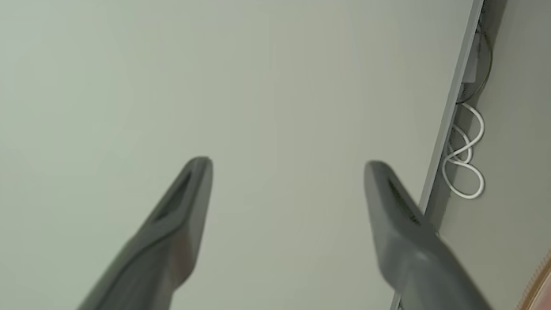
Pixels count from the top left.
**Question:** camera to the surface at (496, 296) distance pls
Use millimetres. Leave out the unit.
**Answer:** 712

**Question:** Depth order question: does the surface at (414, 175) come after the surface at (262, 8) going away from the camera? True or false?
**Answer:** true

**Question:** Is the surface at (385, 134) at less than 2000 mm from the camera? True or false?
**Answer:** true

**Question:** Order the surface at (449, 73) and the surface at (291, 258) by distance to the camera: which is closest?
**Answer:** surface at (449, 73)

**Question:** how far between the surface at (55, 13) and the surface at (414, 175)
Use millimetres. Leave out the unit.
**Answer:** 769

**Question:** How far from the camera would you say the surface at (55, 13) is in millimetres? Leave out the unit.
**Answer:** 664

